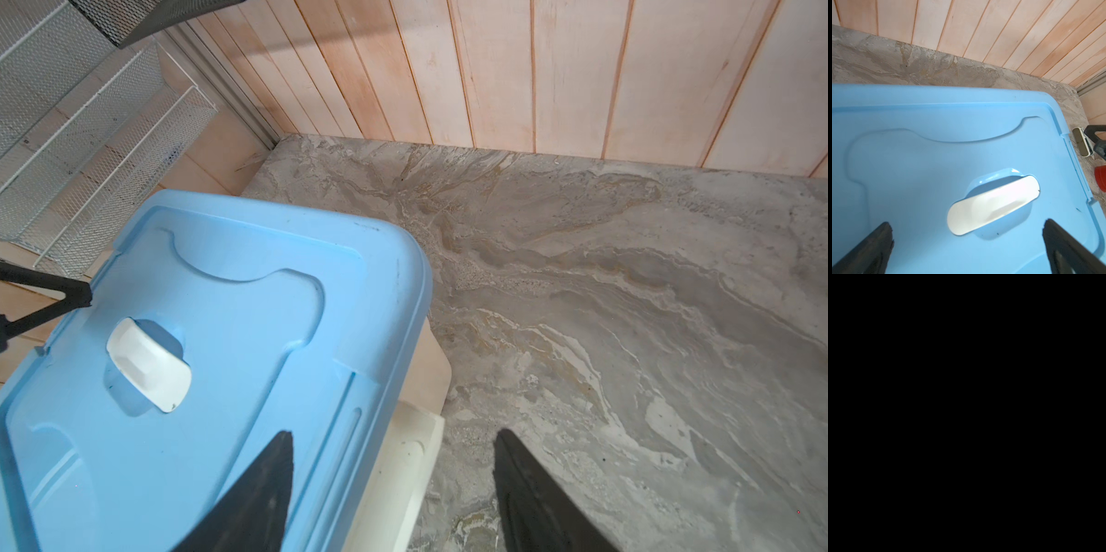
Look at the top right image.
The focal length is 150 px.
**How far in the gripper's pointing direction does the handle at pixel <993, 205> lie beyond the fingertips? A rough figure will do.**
4 centimeters ahead.

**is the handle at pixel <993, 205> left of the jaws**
no

